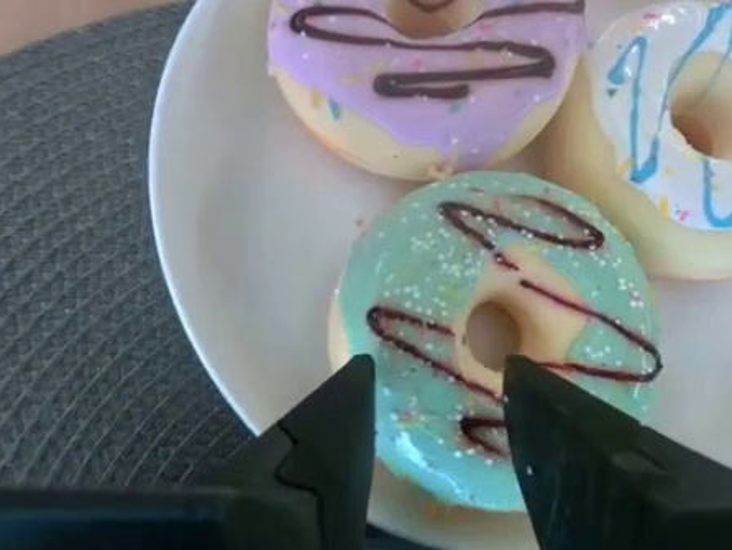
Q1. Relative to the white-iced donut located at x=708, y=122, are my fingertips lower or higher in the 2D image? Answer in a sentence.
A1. The fingertips are lower in the 2D image.

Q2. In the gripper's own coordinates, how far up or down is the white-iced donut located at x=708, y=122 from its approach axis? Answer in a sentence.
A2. The gripper should go 49 millimetres up.

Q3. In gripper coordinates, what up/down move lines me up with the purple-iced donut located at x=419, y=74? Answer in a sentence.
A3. It's 61 millimetres up.

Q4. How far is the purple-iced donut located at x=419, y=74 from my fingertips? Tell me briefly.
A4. Looks like 72 millimetres.

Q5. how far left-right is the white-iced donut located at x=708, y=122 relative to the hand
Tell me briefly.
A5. Approximately 85 millimetres right.

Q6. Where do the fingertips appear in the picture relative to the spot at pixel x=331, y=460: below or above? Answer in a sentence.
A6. The fingertips appear above the spot at pixel x=331, y=460 in the picture.

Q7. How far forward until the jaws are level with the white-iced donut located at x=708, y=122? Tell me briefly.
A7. The white-iced donut located at x=708, y=122: 66 millimetres.

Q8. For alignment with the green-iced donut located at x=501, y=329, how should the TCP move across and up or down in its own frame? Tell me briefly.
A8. 19 millimetres right and 4 millimetres up.

